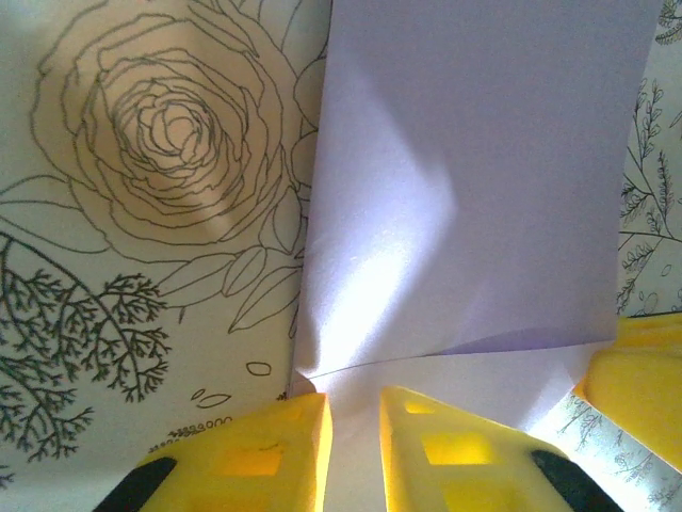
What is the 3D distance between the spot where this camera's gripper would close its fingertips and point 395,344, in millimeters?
18

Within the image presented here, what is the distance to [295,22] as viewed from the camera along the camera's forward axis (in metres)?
0.070

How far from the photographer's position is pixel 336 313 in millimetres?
88

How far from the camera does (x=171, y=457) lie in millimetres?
64

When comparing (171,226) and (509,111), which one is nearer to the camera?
(171,226)

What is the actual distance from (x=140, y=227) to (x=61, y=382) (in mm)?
28

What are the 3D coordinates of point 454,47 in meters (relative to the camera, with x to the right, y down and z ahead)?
(0.023, -0.044, 0.086)

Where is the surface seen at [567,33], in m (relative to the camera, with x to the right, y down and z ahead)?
(0.054, -0.054, 0.100)

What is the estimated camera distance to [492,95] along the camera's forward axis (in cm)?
9.4

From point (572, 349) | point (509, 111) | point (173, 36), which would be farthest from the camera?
point (572, 349)

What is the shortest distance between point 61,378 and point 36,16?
0.053 metres

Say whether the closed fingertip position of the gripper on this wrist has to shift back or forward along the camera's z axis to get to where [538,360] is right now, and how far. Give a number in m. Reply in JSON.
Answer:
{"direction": "forward", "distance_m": 0.031}

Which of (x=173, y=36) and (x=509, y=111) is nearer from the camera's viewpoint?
(x=173, y=36)

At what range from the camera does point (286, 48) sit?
71 mm

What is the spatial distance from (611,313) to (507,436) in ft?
0.326

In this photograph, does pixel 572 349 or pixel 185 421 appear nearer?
pixel 185 421

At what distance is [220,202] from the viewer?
0.072m

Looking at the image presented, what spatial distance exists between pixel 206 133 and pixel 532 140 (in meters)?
0.079

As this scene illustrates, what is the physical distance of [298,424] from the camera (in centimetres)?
7.5

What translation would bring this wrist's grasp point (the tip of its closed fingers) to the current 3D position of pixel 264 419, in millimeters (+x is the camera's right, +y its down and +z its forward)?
(-17, -4, -17)

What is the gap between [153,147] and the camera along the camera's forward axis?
6.5 cm

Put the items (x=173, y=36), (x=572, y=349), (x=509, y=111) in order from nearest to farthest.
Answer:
(x=173, y=36), (x=509, y=111), (x=572, y=349)

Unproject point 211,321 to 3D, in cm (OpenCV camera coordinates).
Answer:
(-2.4, 1.2, 7.6)

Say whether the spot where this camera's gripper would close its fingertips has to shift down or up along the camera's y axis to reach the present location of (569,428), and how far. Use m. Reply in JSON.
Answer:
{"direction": "down", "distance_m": 0.029}

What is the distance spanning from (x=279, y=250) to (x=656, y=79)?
127mm

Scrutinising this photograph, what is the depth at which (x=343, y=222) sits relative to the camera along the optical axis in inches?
3.31
